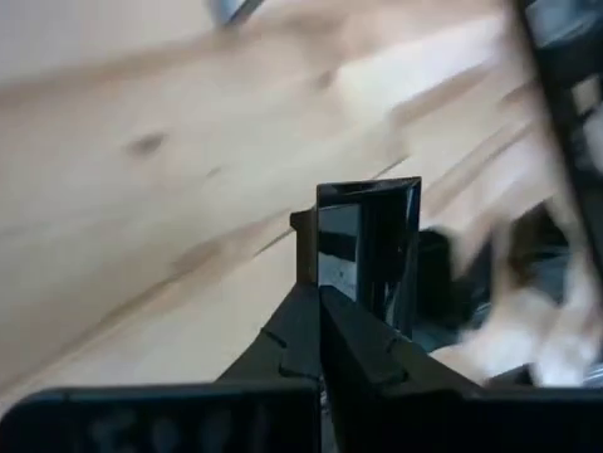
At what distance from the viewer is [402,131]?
345 millimetres

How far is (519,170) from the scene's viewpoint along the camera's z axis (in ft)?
1.521

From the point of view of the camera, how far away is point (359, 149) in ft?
1.024

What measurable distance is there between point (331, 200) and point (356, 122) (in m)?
0.213

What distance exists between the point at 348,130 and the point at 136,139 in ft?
0.516

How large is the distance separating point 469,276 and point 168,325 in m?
0.270

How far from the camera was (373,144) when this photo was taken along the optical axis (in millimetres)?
322

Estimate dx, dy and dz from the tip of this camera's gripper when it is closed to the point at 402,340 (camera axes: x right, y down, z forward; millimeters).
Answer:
(13, 0, -36)

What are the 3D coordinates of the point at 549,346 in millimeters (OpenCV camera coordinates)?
(280, 136, 466)

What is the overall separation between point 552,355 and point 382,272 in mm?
448

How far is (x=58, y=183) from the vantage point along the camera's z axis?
0.186m

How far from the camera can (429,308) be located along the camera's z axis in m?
0.316

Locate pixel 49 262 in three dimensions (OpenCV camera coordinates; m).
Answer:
(-0.116, 0.016, 0.181)

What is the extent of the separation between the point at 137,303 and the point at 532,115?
1.624 feet

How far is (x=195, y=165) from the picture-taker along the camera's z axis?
0.229 m

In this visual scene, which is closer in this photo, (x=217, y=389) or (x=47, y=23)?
(x=217, y=389)

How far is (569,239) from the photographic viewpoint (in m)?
0.449

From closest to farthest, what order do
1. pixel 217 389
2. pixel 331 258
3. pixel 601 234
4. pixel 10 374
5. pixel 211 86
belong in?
pixel 217 389
pixel 331 258
pixel 10 374
pixel 211 86
pixel 601 234

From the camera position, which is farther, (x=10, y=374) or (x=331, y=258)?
(x=10, y=374)

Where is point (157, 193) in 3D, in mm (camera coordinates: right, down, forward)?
(-77, -18, 215)

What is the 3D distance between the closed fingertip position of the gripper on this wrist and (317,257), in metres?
0.013

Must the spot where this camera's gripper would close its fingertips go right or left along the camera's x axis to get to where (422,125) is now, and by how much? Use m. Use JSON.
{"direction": "right", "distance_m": 0.101}

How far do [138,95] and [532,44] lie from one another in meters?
0.484

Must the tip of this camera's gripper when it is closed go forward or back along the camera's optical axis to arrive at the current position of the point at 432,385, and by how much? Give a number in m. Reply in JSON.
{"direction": "back", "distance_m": 0.051}

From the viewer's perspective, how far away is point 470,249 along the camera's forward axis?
0.388 meters

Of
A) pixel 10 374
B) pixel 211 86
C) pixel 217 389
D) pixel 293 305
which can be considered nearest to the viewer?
pixel 217 389
